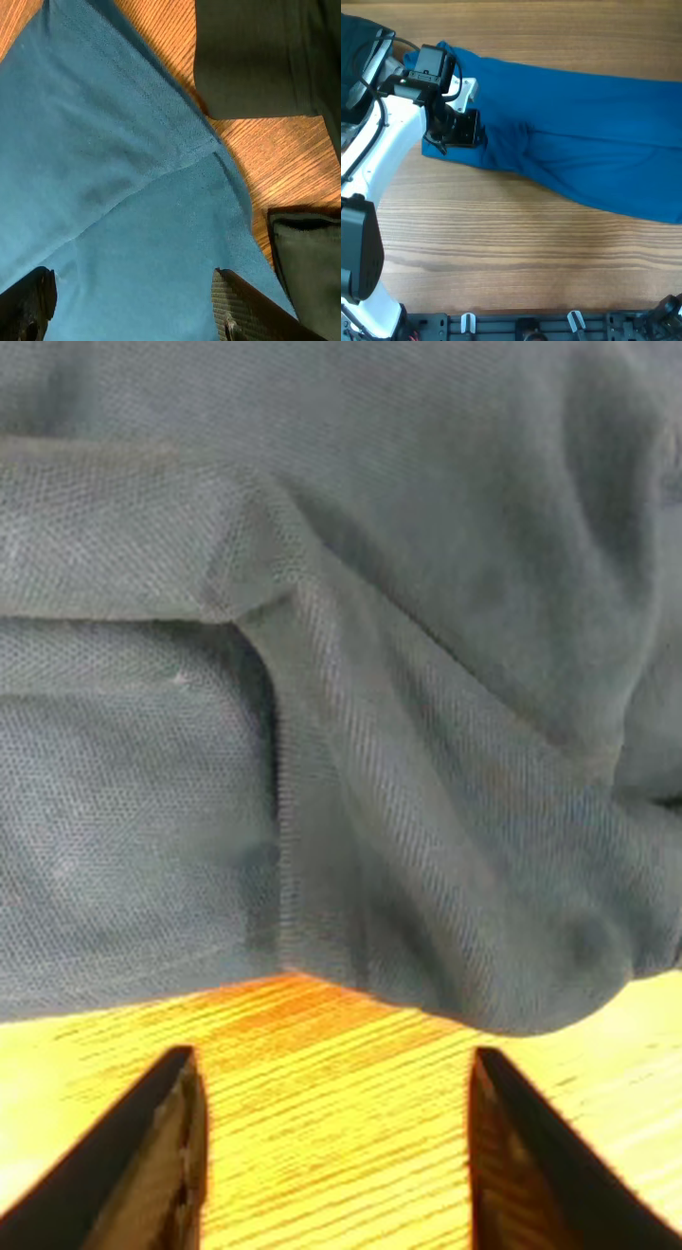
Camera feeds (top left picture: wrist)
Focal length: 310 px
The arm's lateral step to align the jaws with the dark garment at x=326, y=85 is 4.1 in right.
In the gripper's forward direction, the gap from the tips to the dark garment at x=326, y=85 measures 3.9 in.
